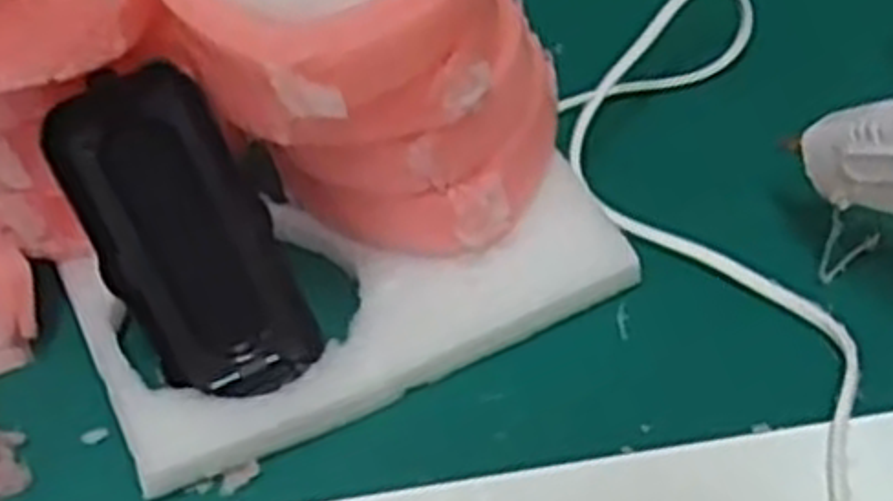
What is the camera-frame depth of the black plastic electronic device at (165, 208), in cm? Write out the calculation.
Edge pixels: (105, 71), (258, 396)
Real size across the view ≈ 11.7 cm
Apparent size = √((258 − 105)² + (396 − 71)²) = 359 px
Focal length ≈ 1250 px
Depth = focal length × real size ÷ apparent size = 1250 × 11.7 ÷ 359 = 40.7 cm
